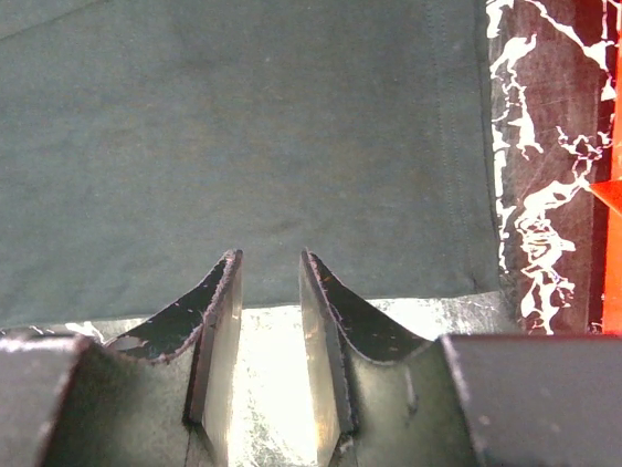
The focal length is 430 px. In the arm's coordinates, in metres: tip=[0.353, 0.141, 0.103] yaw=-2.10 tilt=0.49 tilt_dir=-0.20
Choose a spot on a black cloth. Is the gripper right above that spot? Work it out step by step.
Black cloth: at (144, 106)
Going straight down, the gripper lands at: (300, 173)
Error right in the picture ≈ -0.085 m
Error up in the picture ≈ 0.034 m
Picture right, in the arm's axes = (cos(yaw), sin(yaw)) = (cos(-2.10), sin(-2.10)) = (-0.505, -0.863)
Picture up, in the arm's axes = (-sin(yaw), cos(yaw)) = (0.863, -0.505)
Move = error right × picture right + error up × picture up = -0.085 × (-0.505, -0.863) + 0.034 × (0.863, -0.505) = (0.072, 0.056) m
Target = tip + move = (0.353, 0.141) + (0.072, 0.056) = (0.425, 0.197) m
Distance to move = √(0.072² + 0.056²) = 0.091 m
Lined up (within 0.02 m)? 0.091 ≥ 0.02, so no
